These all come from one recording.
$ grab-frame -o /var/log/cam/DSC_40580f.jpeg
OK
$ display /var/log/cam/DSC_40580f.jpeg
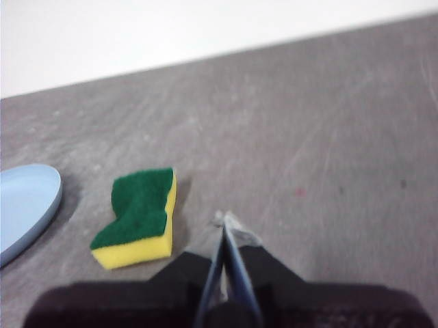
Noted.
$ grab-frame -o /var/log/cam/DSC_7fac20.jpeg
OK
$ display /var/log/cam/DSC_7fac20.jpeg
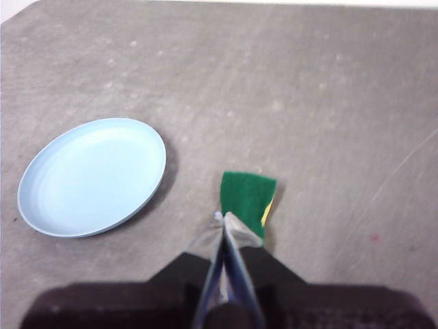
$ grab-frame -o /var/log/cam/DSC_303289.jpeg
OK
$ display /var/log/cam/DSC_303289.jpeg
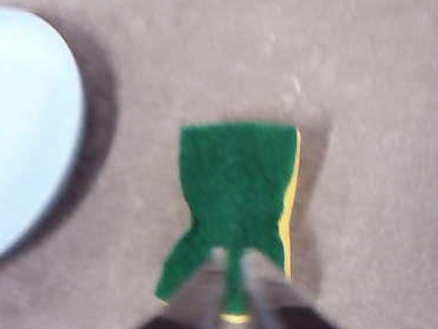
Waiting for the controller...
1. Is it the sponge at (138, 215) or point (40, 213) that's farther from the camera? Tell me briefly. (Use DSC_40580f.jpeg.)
Of the sponge at (138, 215) and point (40, 213), the camera is farther from point (40, 213).
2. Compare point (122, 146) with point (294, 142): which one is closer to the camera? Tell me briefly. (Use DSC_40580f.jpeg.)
Of point (294, 142) and point (122, 146), the one nearer the lens is point (294, 142).
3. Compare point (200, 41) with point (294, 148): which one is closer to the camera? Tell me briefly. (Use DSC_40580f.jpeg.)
Between point (294, 148) and point (200, 41), the nearer to the camera turns out to be point (294, 148).
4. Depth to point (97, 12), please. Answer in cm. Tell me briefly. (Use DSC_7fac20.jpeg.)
Point (97, 12) lies at roughly 80.9 cm from the camera.
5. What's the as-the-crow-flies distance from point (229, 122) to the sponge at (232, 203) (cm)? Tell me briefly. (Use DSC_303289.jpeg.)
Measured point to point, point (229, 122) and the sponge at (232, 203) are 7.0 cm apart.
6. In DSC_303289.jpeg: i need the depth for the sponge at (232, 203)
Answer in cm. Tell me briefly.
The camera sees the sponge at (232, 203) at a depth of 27.4 cm.
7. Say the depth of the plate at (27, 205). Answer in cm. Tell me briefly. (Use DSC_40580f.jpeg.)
Seen from the camera, the plate at (27, 205) lies at a depth of 39.0 cm.
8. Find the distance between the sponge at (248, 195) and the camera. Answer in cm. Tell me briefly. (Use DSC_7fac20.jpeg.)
The camera is separated from the sponge at (248, 195) by 35.9 cm.
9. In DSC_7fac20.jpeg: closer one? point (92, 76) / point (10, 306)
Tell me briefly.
Checking point (92, 76) against point (10, 306), the one with less depth is point (10, 306).
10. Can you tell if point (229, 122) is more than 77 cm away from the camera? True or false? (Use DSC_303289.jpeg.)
false
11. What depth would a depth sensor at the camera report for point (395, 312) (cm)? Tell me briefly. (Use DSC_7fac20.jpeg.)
The camera sees point (395, 312) at a depth of 5.3 cm.
